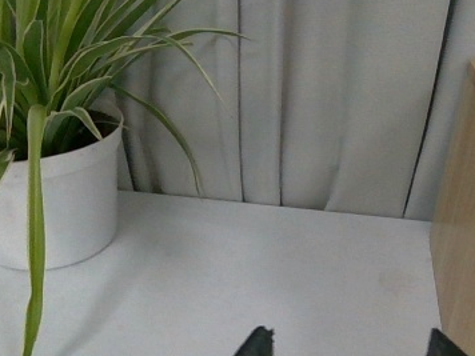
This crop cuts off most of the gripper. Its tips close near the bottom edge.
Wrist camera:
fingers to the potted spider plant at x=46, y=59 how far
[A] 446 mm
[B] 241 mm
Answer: A
